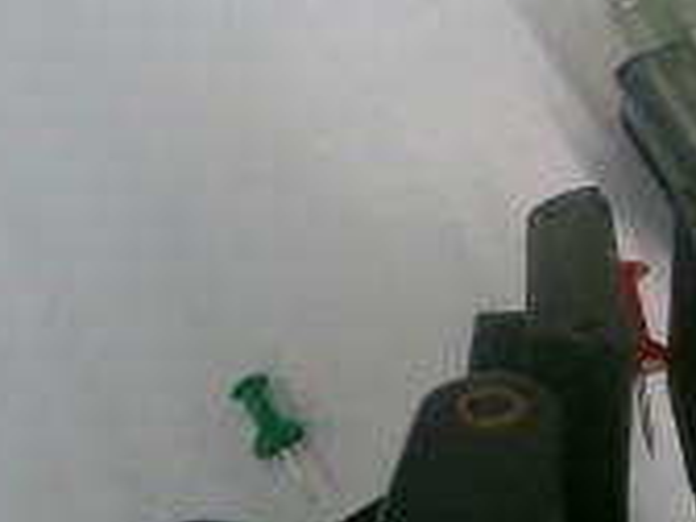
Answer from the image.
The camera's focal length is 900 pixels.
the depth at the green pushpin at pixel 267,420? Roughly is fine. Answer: 16cm.
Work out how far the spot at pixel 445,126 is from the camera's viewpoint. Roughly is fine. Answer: 17cm.
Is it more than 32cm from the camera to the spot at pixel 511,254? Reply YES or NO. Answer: NO.
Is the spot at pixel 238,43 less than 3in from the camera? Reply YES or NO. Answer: NO.
